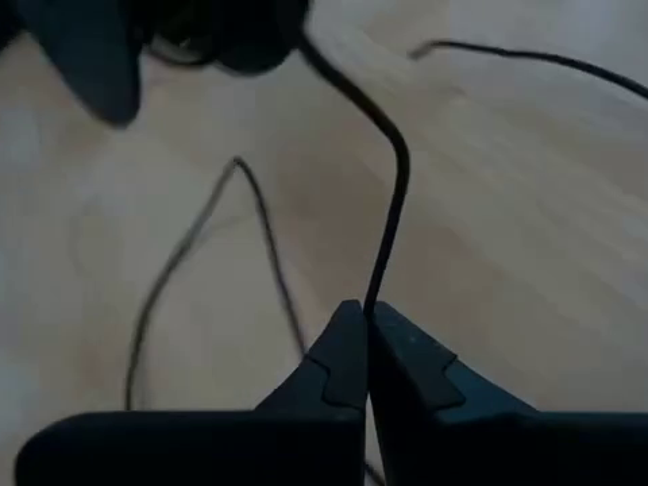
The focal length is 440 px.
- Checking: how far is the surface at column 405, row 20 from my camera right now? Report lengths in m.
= 0.189
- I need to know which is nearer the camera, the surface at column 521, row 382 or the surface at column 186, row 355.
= surface at column 521, row 382
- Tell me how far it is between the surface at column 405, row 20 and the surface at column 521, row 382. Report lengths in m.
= 0.154
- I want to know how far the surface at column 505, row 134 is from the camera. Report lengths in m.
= 0.144
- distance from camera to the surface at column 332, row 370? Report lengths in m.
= 0.069
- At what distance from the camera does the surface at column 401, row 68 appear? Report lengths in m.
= 0.177
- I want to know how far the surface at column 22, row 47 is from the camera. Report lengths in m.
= 0.373
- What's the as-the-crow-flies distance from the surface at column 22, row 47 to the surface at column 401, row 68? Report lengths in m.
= 0.363
